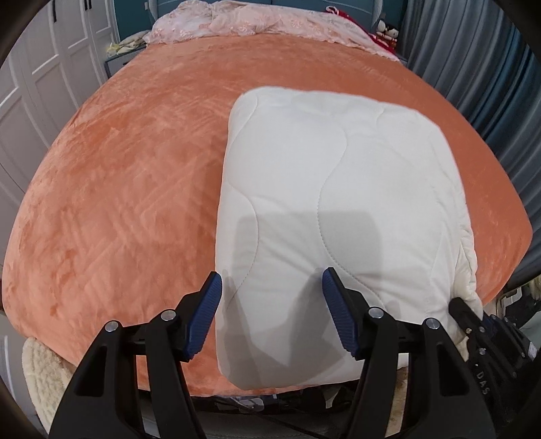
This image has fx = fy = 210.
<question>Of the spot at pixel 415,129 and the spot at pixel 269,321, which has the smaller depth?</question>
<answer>Closer: the spot at pixel 269,321</answer>
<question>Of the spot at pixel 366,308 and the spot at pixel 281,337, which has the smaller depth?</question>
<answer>Closer: the spot at pixel 366,308</answer>
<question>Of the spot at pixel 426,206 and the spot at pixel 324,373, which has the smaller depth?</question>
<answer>Closer: the spot at pixel 324,373</answer>
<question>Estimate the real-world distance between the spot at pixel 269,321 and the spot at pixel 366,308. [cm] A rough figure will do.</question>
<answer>About 6 cm apart.</answer>
